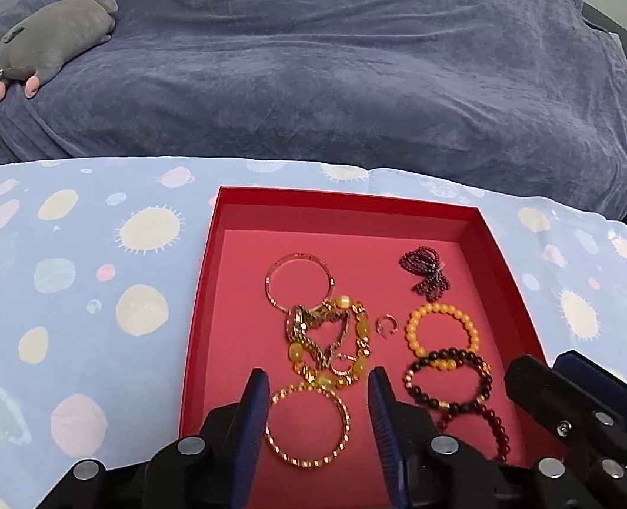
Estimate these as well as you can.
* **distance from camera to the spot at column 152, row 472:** 6.3 cm
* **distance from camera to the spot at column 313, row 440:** 21.0 cm
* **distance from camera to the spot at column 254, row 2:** 90.6 cm
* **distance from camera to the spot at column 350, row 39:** 92.0 cm
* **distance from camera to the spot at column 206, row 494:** 6.2 cm
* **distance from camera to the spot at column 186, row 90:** 71.6 cm
